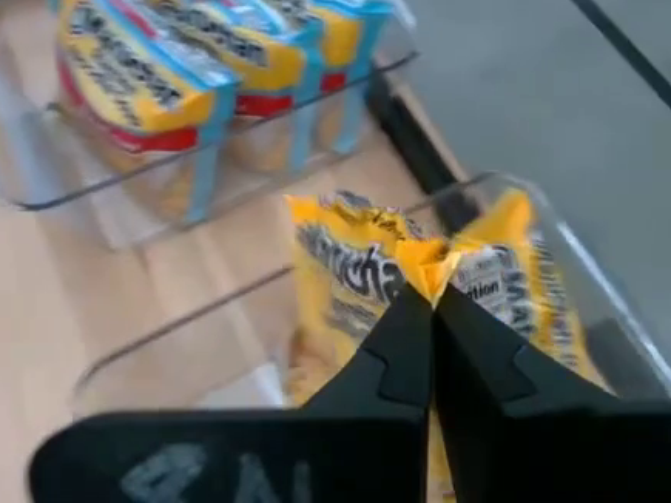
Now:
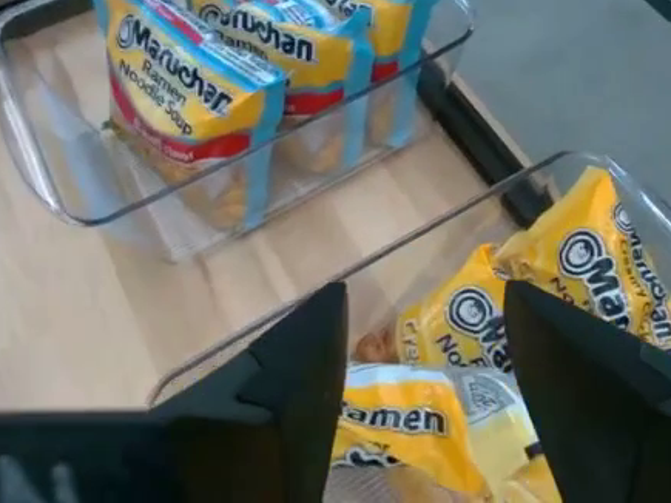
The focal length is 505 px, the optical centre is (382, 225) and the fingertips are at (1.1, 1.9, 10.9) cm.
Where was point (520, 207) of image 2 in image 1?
[451, 217]
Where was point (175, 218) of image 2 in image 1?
[118, 207]
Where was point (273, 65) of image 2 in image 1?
[225, 67]
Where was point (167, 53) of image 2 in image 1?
[118, 44]
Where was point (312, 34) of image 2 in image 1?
[265, 41]
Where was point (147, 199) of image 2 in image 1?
[90, 187]
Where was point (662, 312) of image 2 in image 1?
[563, 322]
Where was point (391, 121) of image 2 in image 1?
[338, 128]
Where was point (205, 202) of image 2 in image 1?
[151, 194]
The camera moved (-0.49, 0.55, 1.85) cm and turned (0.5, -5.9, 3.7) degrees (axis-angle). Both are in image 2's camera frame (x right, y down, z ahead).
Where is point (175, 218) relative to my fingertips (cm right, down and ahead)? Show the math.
In image 1: (118, 207)
Lens distortion: small
With the camera's turn undone = (118, 207) rotated by (-0.5, 5.9, -3.7) degrees = (181, 227)
Shift in y = 227 − 218 = 9 px, too small to triangulate
Depth ≈ 32.3 cm
Right of the camera = (x − centre x) × depth / focal length = (175 − 382) × 32.3 / 505 = -13.2 cm
Down from the camera = (y − centre y) × depth / focal length = (218 − 225) × 32.3 / 505 = -0.4 cm
From the fingertips = (right, down, depth) − fingertips = (-13.2, -0.4, 32.3) − (1.1, 1.9, 10.9) = (-14.3, -2.3, 21.4) cm
Between the fingers? no
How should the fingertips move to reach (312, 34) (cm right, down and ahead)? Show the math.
In image 1: (265, 41)
Lens distortion: small
With the camera's turn undone = (265, 41) rotated by (-0.5, 5.9, -3.7) degrees = (308, 56)
Shift in y = 56 − 34 = 22 px
Pixels from centre = 56 − 225 = -169 px
Depth = (focal length × move down − pixels from centre × move ahead) / shift = (505 × 0.55 − (-169) × 1.85) / 22 = (277.75 − (-312.65)) / 22 = 590.4 / 22 = 26.8 cm
Right of the camera = (x − centre x) × depth / focal length = (312 − 382) × 26.8 / 505 = -3.7 cm
Down from the camera = (y − centre y) × depth / focal length = (34 − 225) × 26.8 / 505 = -10.1 cm
From the fingertips = (right, down, depth) − fingertips = (-3.7, -10.1, 26.8) − (1.1, 1.9, 10.9) = (-4.8, -12.0, 15.9) cm
Between the fingers? no
